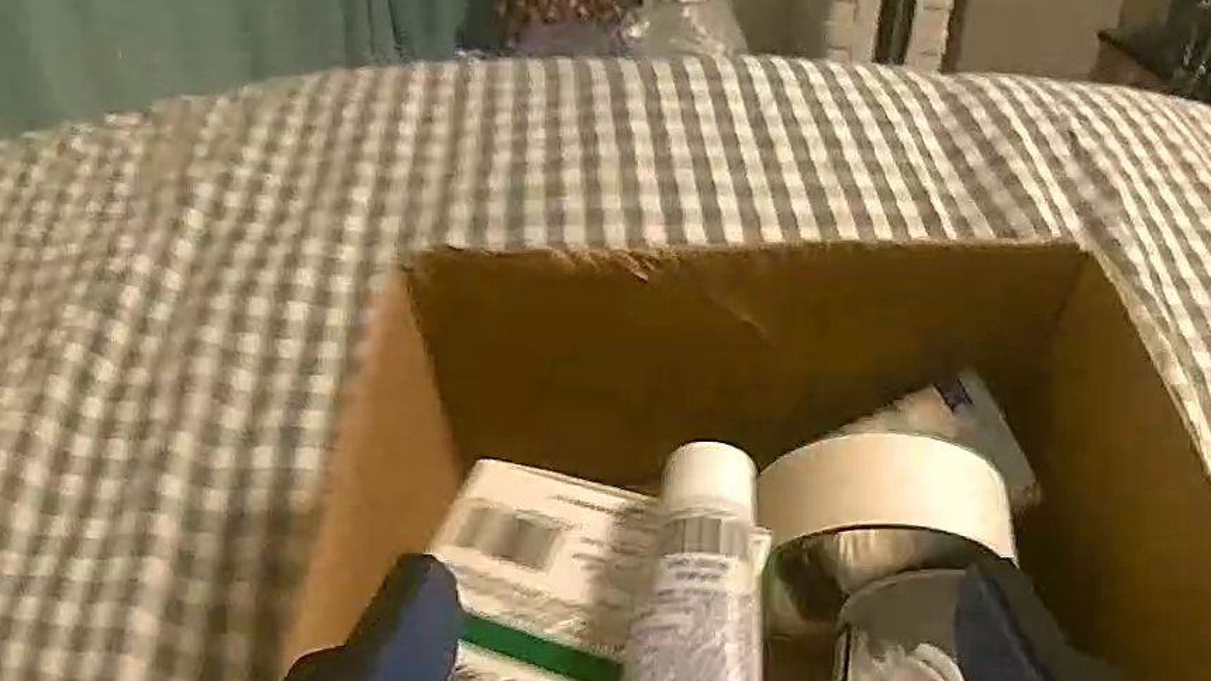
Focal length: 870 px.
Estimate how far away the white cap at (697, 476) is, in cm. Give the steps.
Real size: about 1.9 cm
Edge pixels: (664, 474), (753, 481)
Apparent size = sqrt((753 - 664)^2 + (481 - 474)^2) = 89 px
Depth = focal length * real size / apparent size = 870 * 1.9 / 89 = 18.6 cm
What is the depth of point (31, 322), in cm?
34.1
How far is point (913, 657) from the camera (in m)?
0.219
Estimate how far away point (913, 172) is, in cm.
44.7
